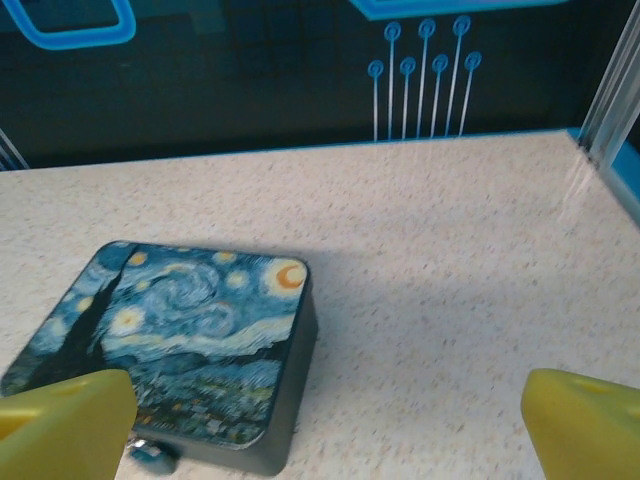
how far is the padlock at (151, 457) in front of gripper along the direction its pointing
Answer: To be level with the padlock at (151, 457), the gripper must still advance 9.0 cm.
Which way and how far, horizontally and vertically, to line the fingers up with the padlock at (151, 457)?
Answer: In its own frame, the gripper should go toward the padlock at (151, 457) by 10.9 cm to the left and 15.6 cm down.
Left or right: which way must the jaws travel to line up with the box at (171, 341)?
Answer: The side of the gripper that the box at (171, 341) is on is the left.
Tell me whether the jaws would still fall short of the box at (171, 341) once pushed 7 cm along their axis.
Answer: yep
